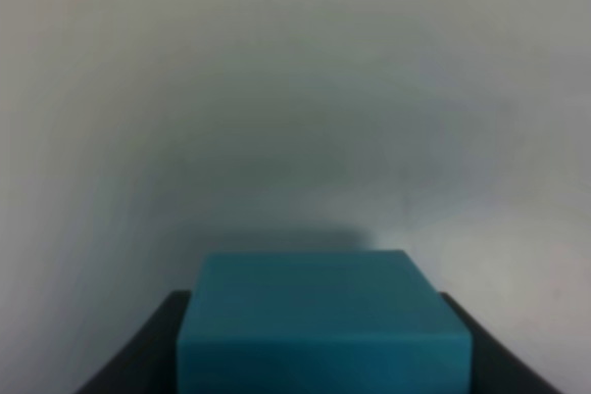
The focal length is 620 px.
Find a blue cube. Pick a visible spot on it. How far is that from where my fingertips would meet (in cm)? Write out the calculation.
Where the fingertips would meet: pixel (311, 314), depth ≈ 12.4 cm
Blue cube: pixel (344, 328), depth ≈ 9.5 cm
Forward = object depth − fingertip depth = 9.5 − 12.4 = -2.9 cm
Right of the fingertips ≈ 0.4 cm
Down from the fingertips ≈ -0.5 cm
Total distance = √(forward² + right² + down²) = √((-2.9)² + 0.4² + (-0.5)²) = 3.0 cm
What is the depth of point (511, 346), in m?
0.151
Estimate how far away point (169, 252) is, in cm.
15.6
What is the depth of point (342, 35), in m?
0.157
